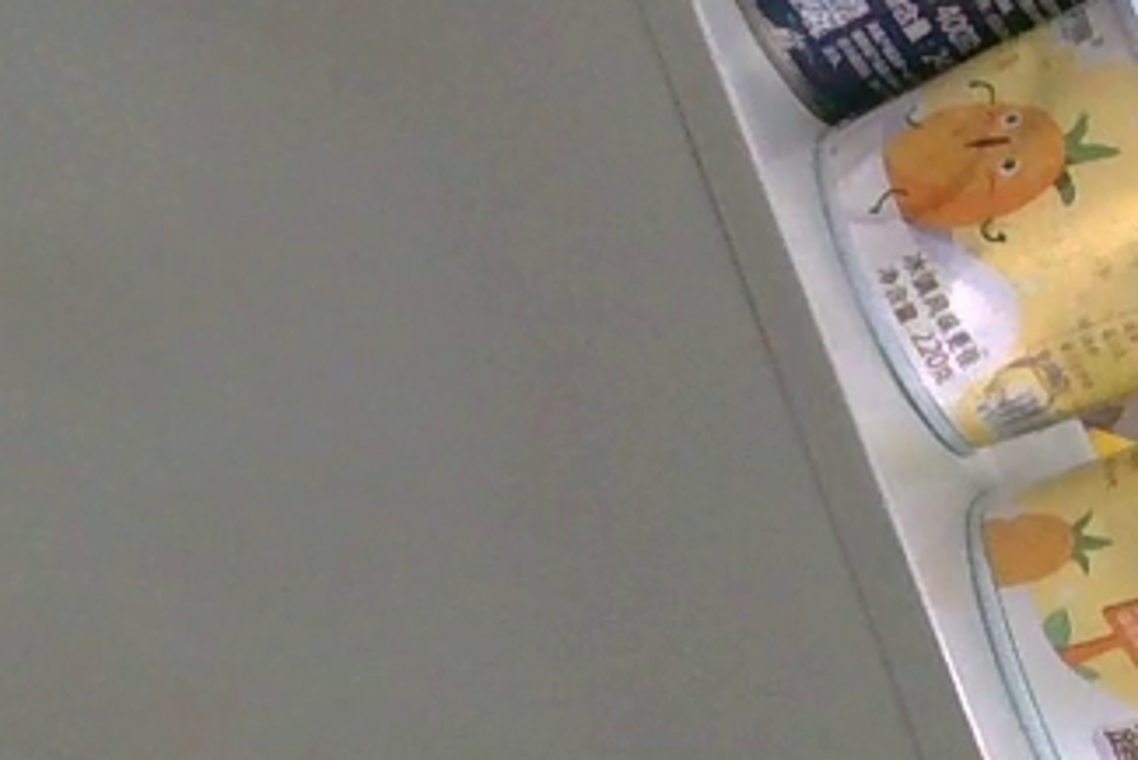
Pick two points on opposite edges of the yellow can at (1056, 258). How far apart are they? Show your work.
Actual size ≈ 7.0 cm
Edge pixels: (960, 66), (1126, 398)
Apparent size = √((1126 − 960)² + (398 − 66)²) = 371 px
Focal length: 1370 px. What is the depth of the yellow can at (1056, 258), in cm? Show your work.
Depth = focal length × actual size / apparent size = 1370 × 7.0 / 371 = 25.8 cm
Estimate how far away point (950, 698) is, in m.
0.217
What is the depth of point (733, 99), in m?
0.244
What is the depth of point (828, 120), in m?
0.290
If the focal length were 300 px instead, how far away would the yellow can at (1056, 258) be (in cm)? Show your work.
Depth = focal length × actual size / apparent size = 300 × 7.0 / 371 = 5.7 cm
